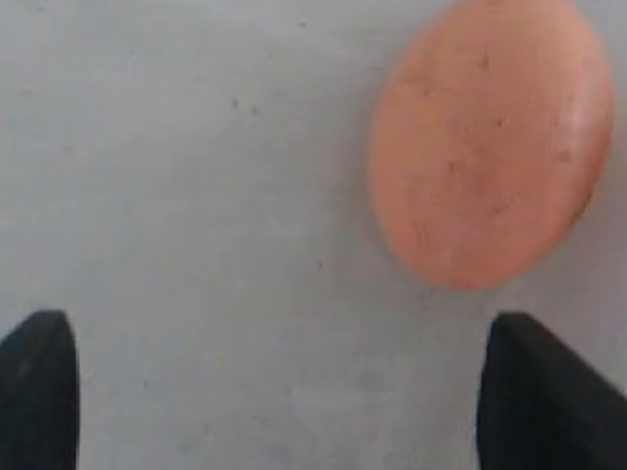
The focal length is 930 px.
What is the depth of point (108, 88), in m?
0.208
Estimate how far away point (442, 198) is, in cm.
16.8
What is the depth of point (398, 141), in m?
0.168
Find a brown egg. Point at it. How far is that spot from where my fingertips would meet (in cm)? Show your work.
Where the fingertips would meet: pixel (284, 379), depth ≈ 12.0 cm
Brown egg: pixel (491, 122), depth ≈ 16.3 cm
Ahead = object depth - fingertip depth = 16.3 - 12.0 = 4.3 cm
Right of the fingertips ≈ 3.6 cm
Down from the fingertips ≈ -3.3 cm
Straight-line distance = sqrt(ahead^2 + right^2 + down^2) = sqrt(4.3^2 + 3.6^2 + (-3.3)^2) = 6.5 cm
